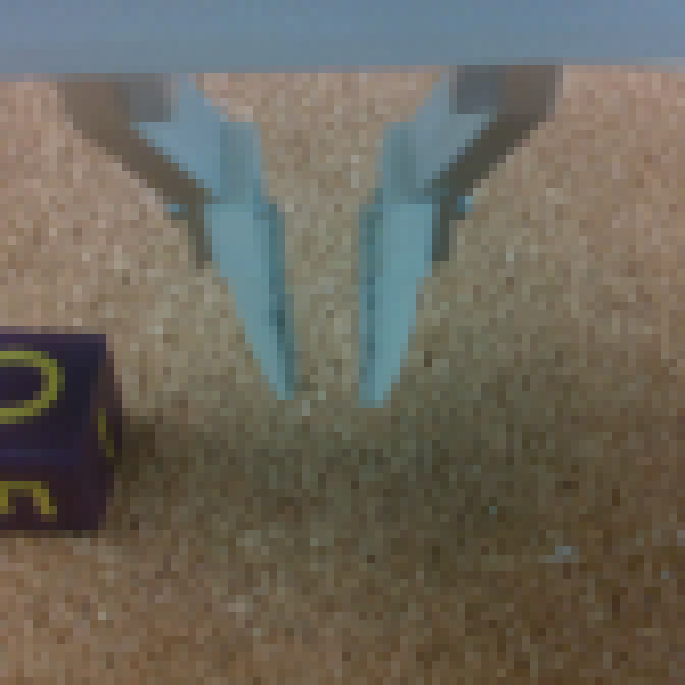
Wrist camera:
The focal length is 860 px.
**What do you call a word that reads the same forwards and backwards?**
A palindrome

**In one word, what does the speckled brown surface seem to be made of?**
Cork

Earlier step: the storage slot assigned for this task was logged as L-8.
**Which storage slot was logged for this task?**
Slot L-8

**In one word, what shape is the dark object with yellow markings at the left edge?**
Cube

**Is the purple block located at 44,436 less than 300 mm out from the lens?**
Yes.

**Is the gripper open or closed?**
Partly open

